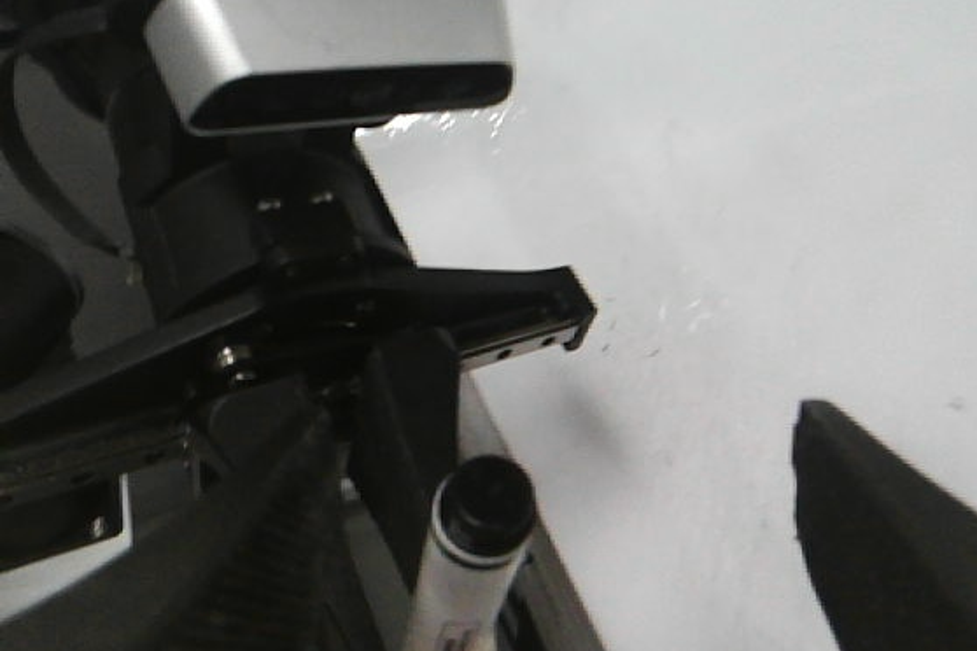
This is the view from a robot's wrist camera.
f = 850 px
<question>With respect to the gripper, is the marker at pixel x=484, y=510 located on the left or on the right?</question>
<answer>left</answer>
